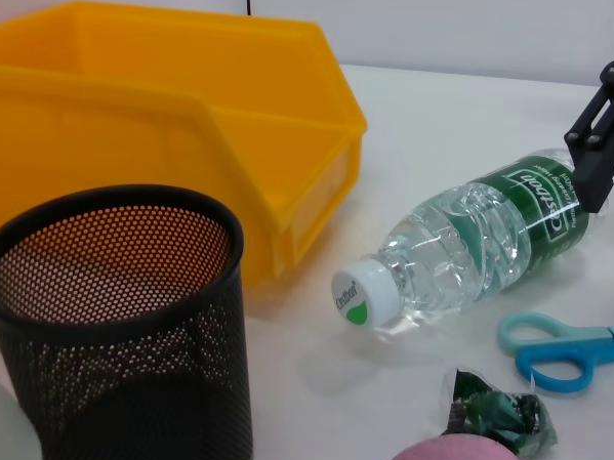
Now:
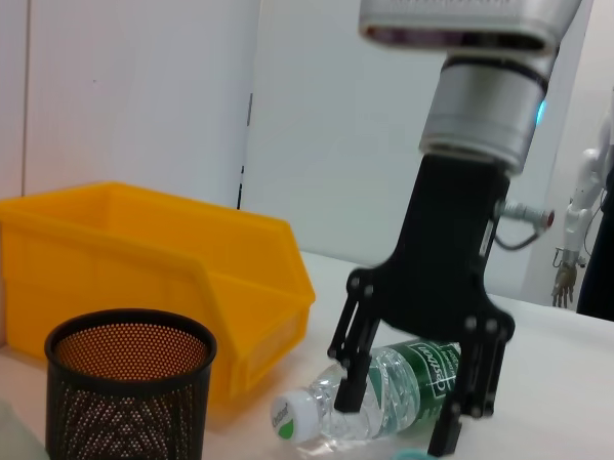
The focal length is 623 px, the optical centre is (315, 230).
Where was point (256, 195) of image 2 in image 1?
out of view
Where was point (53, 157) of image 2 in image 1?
out of view
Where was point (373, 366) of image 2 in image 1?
[460, 213]
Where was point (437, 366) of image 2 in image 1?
[549, 199]
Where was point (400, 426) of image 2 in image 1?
[505, 283]
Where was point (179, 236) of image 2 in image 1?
[176, 64]
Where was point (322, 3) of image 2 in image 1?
out of view
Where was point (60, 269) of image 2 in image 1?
[19, 133]
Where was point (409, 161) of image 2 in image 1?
out of view
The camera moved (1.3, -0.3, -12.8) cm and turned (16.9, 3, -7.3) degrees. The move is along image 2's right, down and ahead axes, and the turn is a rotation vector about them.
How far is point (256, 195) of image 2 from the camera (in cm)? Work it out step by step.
In image 1: out of view, so can't triangulate
Estimated depth: about 89.1 cm
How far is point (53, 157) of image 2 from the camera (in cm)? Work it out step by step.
In image 1: out of view, so can't triangulate
Estimated depth: about 51.9 cm
